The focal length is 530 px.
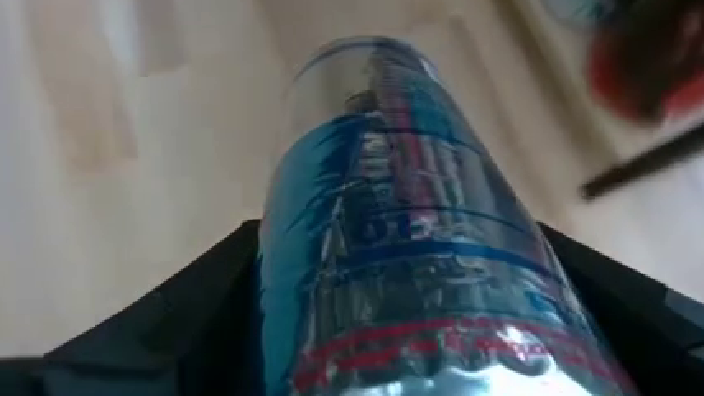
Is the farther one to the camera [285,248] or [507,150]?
[507,150]

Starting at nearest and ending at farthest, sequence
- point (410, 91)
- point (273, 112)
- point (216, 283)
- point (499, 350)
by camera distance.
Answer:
1. point (499, 350)
2. point (216, 283)
3. point (410, 91)
4. point (273, 112)

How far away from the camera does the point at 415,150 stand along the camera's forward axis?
3.42 inches

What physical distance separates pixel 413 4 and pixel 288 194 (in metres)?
0.293

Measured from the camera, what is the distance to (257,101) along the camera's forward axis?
0.317 metres

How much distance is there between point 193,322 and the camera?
0.067 m

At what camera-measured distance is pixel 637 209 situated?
1.076ft

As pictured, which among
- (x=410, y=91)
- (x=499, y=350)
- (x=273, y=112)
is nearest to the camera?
(x=499, y=350)

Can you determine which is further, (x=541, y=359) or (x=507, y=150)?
(x=507, y=150)

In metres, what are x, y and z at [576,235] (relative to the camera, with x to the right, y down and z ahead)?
(0.134, 0.022, 0.319)

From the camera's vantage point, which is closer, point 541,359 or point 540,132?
point 541,359

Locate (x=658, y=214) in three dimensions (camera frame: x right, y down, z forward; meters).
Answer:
(0.189, 0.010, 0.329)

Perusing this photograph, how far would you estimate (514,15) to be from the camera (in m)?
0.355

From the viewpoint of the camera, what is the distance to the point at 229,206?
0.981 feet

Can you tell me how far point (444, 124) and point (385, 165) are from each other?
2.0 cm

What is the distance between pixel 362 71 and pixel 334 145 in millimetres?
31

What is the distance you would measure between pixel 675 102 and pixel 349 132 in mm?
225

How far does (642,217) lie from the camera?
1.073 feet

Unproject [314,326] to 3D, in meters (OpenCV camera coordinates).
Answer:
(-0.004, 0.015, 0.064)

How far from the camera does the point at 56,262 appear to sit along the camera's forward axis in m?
0.281

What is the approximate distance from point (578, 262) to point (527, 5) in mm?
270

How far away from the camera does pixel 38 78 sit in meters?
0.304

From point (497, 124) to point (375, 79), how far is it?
0.238 meters
